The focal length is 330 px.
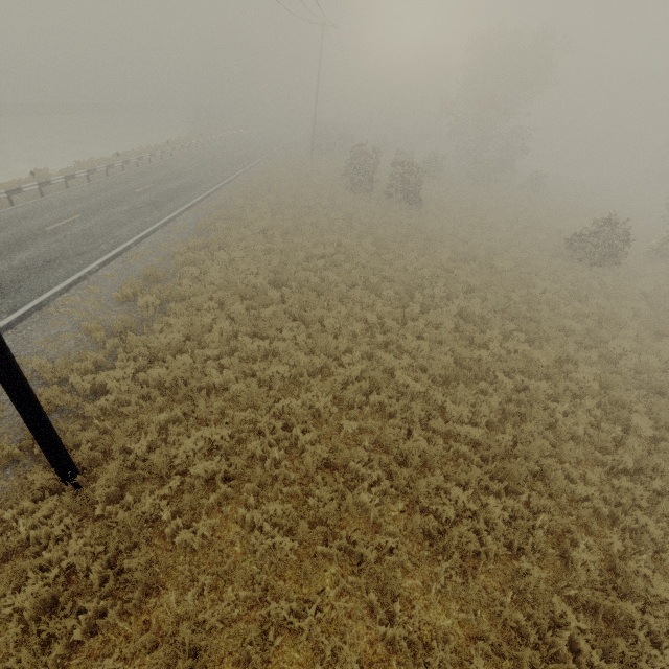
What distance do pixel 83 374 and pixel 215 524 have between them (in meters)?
5.32

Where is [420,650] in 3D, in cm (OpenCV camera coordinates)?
(122, 447, 473)

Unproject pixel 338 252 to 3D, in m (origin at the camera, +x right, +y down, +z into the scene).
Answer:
(0.18, -4.09, 16.69)

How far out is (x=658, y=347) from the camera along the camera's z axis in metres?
11.6

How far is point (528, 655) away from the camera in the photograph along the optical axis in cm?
473

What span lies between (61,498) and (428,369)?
895 centimetres

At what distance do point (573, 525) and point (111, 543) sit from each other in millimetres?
8009

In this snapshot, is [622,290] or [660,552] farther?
[622,290]

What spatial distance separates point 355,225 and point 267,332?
12141mm

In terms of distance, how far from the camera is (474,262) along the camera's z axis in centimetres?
1745

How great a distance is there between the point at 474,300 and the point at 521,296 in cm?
309

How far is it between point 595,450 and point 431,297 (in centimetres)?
775

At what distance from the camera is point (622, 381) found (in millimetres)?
10047

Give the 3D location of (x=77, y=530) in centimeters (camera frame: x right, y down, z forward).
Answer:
(-447, 341, 582)

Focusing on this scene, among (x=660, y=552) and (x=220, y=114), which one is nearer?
(x=660, y=552)

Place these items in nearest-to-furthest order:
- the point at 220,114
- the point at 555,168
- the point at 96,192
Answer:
1. the point at 96,192
2. the point at 220,114
3. the point at 555,168

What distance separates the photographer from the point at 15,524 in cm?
524

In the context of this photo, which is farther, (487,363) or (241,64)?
(241,64)

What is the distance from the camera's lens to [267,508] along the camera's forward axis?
6.01 m

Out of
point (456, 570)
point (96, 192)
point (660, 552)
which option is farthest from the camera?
point (96, 192)
